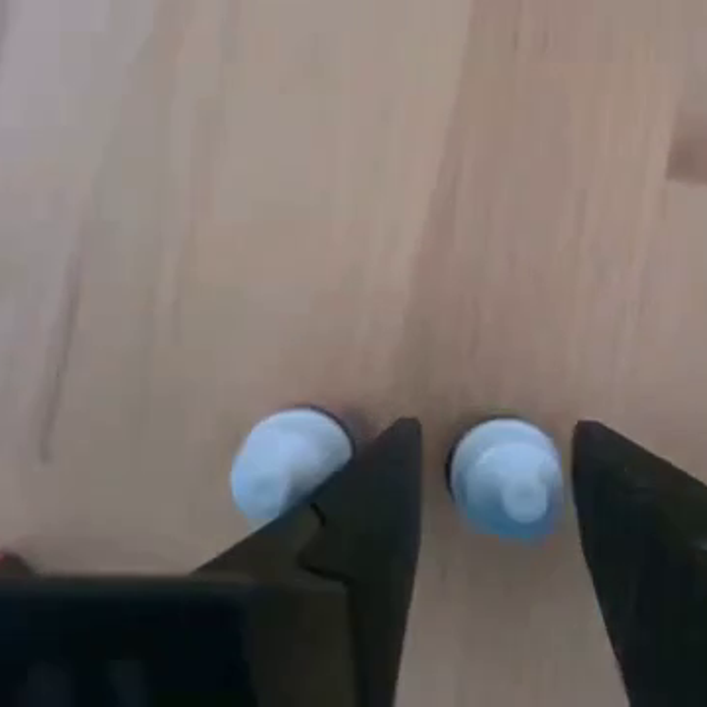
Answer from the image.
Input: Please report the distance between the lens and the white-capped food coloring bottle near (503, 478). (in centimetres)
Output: About 9.6 cm.
